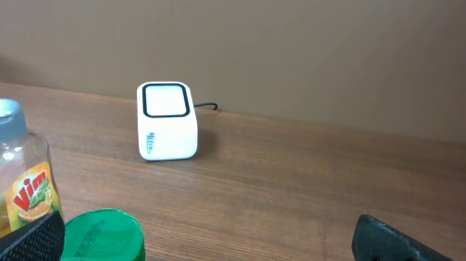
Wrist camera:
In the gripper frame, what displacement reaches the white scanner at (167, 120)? left by 2.5 inches, down by 4.6 inches and forward by 13.2 inches
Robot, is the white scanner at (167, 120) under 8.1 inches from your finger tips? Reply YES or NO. NO
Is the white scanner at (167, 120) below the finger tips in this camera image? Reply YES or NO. NO
